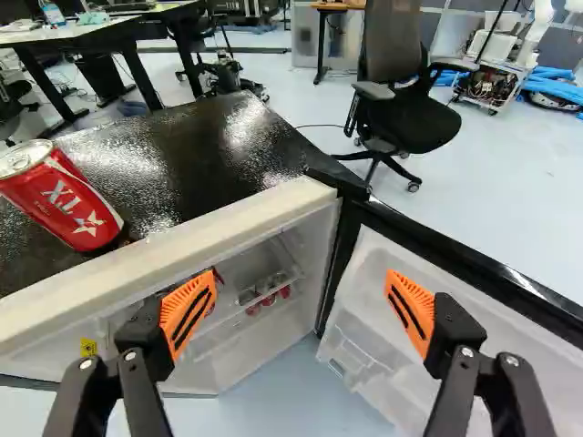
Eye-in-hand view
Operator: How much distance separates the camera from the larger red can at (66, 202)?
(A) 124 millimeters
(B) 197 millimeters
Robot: B
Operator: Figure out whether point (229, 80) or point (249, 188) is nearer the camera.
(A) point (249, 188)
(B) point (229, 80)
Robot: A
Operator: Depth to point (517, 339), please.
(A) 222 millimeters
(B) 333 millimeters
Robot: A
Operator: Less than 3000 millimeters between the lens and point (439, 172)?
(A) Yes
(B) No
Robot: A
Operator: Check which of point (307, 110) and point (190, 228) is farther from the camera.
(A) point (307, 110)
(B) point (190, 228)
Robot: A
